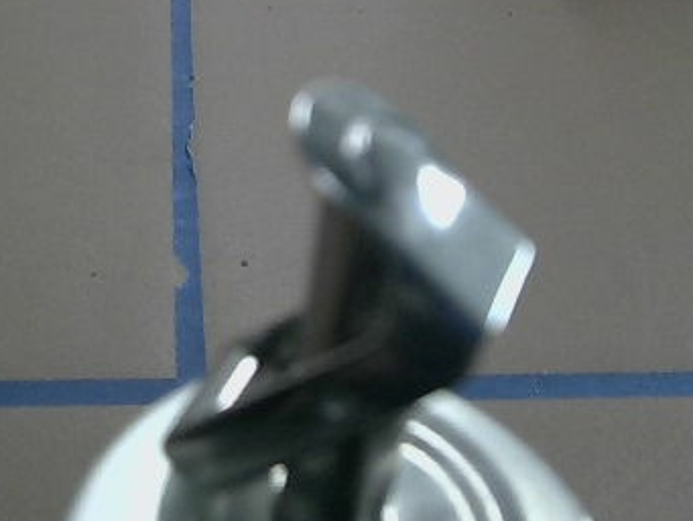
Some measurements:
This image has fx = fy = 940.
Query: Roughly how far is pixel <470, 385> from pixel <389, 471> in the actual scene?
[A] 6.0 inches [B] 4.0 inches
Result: A
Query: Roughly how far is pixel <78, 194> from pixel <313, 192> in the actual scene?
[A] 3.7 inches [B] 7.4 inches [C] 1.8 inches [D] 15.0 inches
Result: A
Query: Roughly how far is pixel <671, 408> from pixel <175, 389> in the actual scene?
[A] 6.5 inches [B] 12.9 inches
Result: A
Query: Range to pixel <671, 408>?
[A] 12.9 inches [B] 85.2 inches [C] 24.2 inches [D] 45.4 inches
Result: A
